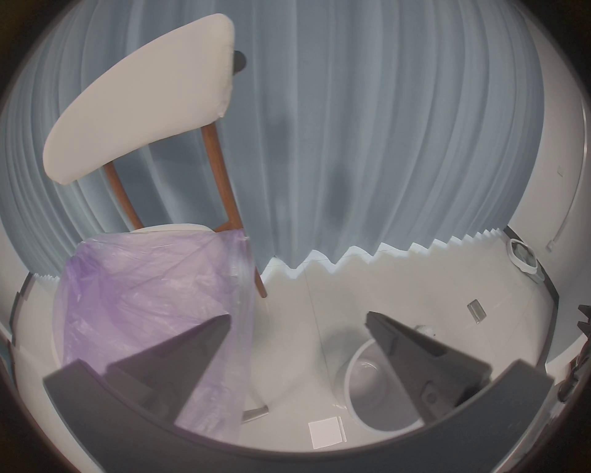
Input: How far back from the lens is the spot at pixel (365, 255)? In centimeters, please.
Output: Around 80.8 centimeters.
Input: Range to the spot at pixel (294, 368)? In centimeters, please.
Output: Around 42.9 centimeters.
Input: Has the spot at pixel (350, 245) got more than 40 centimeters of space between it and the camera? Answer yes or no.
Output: Yes.
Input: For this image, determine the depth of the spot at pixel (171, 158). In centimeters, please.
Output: Around 33.9 centimeters.
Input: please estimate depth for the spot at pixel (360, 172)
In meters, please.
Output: Around 0.419 meters.
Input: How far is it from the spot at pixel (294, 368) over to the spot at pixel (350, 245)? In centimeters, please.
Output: Around 56.8 centimeters.
